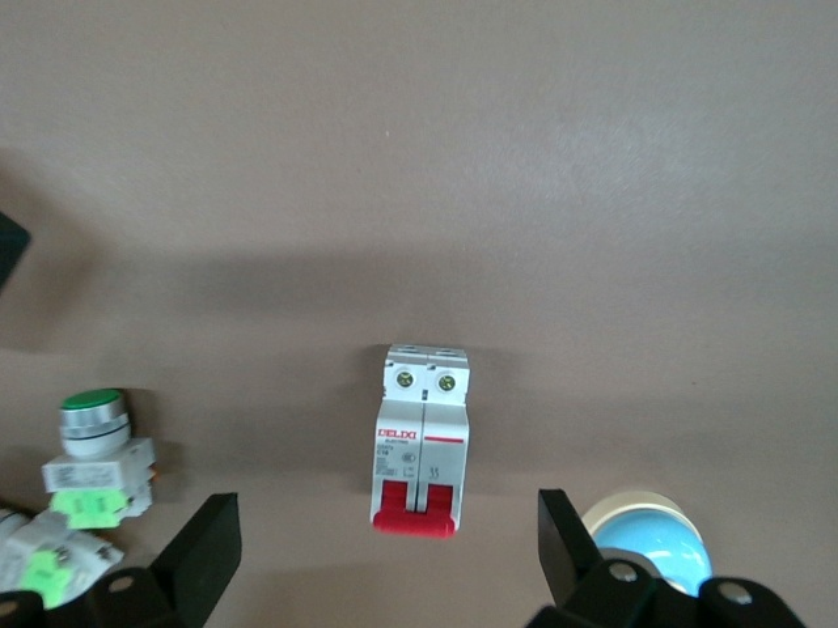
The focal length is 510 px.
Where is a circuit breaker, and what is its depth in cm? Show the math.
Position in the image: (422, 438)
Edges: (374, 436), (467, 445)
Apparent size = sqrt((467 - 374)^2 + (445 - 436)^2) = 93 px
True size: about 3.6 cm
Distance from the camera = focal length * true size / apparent size = 510 * 3.6 / 93 = 19.7 cm
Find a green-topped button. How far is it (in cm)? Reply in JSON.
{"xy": [92, 446], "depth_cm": 24.2}
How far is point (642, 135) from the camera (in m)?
0.234
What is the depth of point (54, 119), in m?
0.240
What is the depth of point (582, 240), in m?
0.244
